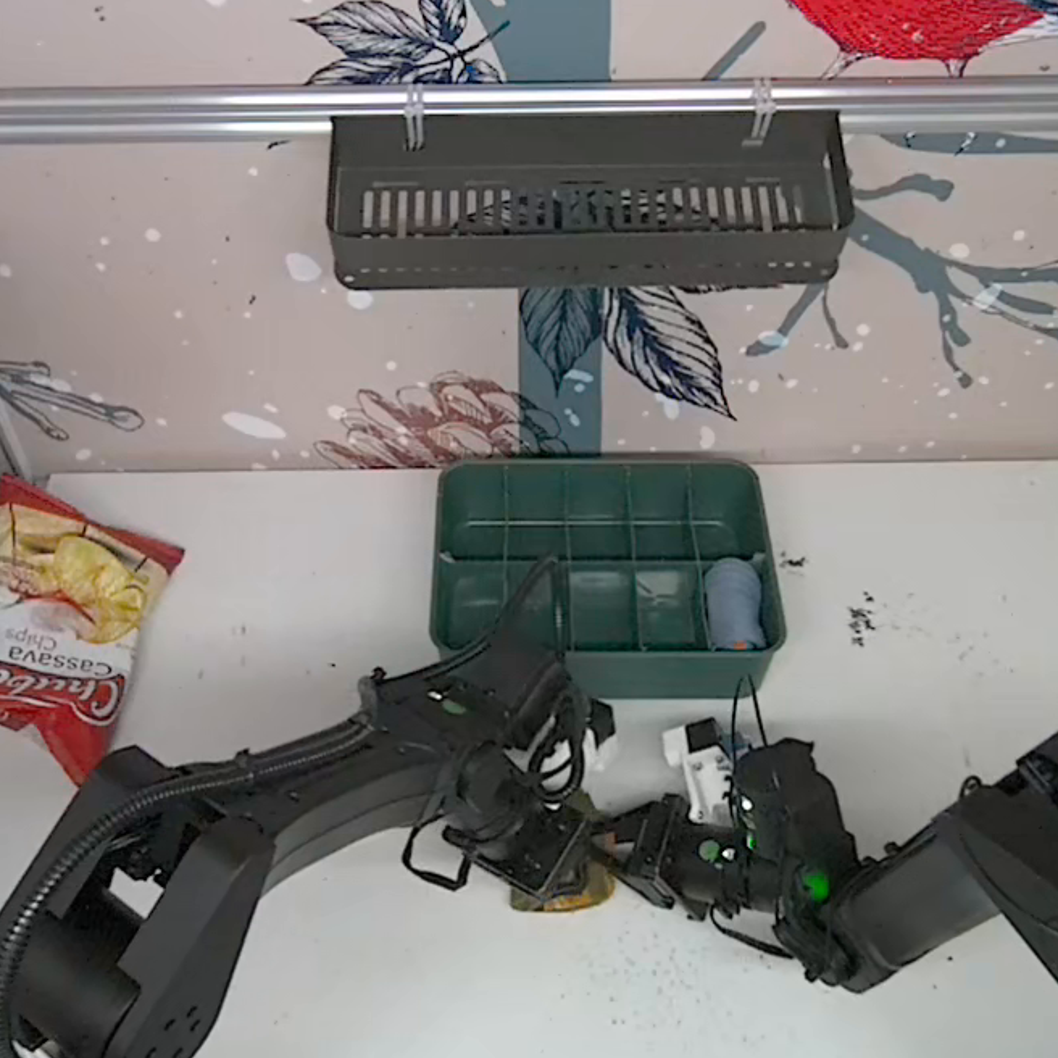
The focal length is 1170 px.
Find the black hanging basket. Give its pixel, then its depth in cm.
(413, 208), 94.7 cm
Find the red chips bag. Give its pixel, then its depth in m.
(60, 595), 1.053 m
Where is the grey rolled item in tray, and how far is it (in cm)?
(733, 592), 104.0 cm
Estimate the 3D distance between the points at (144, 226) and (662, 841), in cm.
69.9
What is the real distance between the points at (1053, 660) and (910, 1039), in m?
0.409
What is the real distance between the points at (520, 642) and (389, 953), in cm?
29.0
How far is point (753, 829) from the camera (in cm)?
79.9
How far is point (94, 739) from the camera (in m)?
0.994
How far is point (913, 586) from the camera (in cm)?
113.2
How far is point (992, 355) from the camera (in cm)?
116.1
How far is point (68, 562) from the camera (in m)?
1.058
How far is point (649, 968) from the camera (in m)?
0.893
